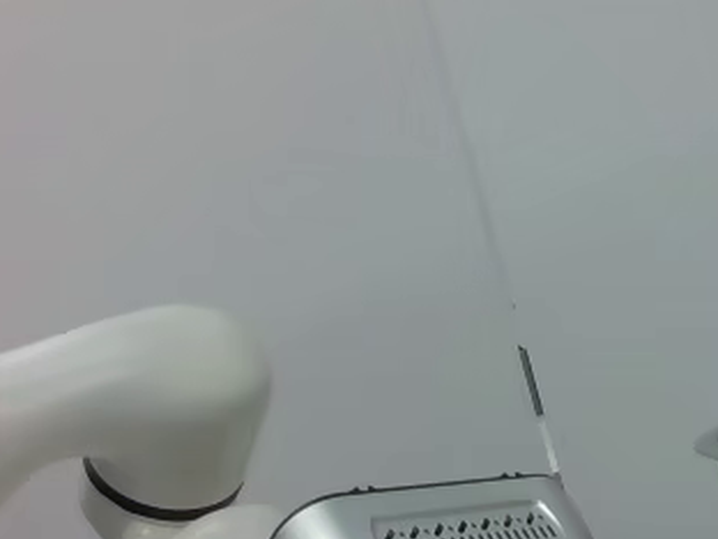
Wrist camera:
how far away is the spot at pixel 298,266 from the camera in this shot 37.1 inches
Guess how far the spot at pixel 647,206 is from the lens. 36.8 inches
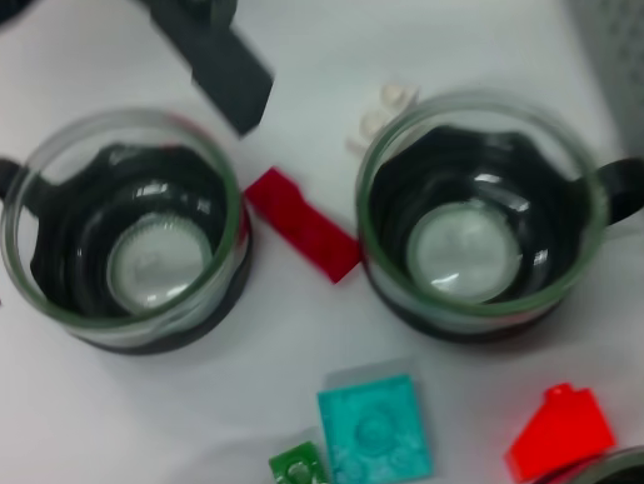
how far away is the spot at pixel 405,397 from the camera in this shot 10.3 inches
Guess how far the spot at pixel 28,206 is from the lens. 9.9 inches
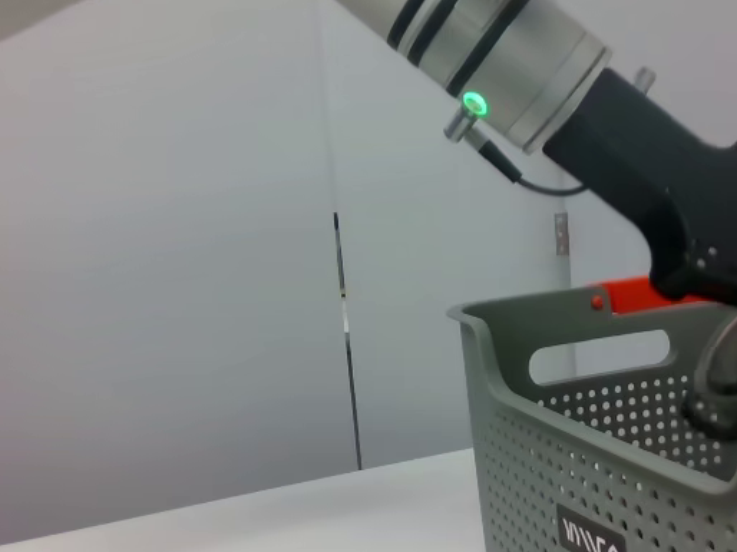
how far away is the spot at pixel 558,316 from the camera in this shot 23.6 inches
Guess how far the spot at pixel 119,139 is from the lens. 35.5 inches
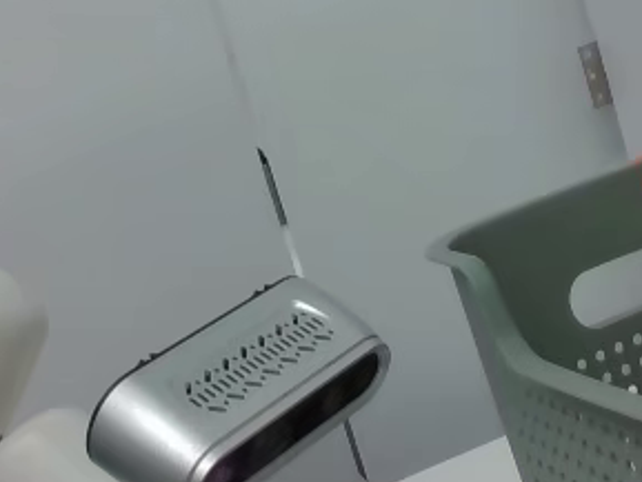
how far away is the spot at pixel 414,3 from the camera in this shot 37.2 inches
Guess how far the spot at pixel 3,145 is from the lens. 36.4 inches
